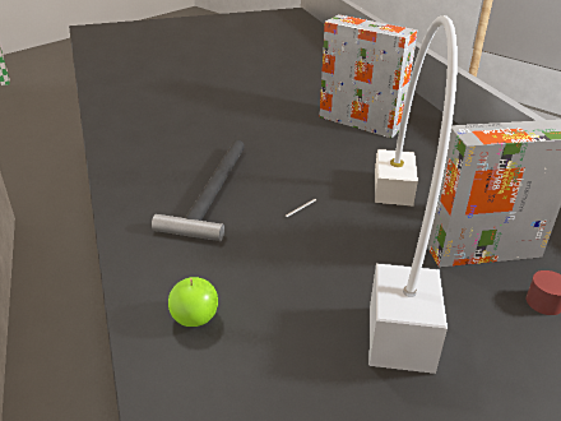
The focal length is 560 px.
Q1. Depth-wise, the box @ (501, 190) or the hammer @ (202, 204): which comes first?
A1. The box.

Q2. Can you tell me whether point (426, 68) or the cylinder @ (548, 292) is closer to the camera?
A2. The cylinder @ (548, 292).

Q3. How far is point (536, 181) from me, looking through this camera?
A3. 75.5cm.

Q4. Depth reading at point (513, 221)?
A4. 79.2cm.

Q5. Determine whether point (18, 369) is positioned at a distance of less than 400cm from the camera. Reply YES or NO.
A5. YES.

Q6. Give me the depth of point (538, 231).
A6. 81.1cm.

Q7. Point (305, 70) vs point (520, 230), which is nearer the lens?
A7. Point (520, 230).

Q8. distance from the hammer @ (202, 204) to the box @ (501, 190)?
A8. 45.6cm.

